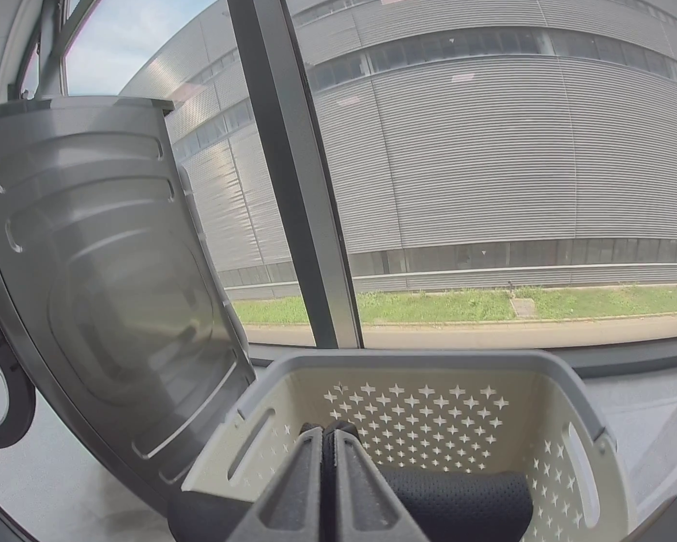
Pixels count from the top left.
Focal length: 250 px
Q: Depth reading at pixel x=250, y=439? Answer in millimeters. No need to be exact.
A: 261
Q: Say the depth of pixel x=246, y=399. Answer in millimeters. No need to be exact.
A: 273
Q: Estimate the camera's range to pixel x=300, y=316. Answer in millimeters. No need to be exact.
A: 822
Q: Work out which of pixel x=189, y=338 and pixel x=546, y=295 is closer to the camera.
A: pixel x=189, y=338
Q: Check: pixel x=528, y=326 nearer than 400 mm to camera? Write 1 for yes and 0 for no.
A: 0
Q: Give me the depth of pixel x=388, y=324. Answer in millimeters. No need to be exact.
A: 760
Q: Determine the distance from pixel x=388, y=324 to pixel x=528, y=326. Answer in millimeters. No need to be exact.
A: 415
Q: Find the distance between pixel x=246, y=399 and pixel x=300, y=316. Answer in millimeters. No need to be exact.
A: 549
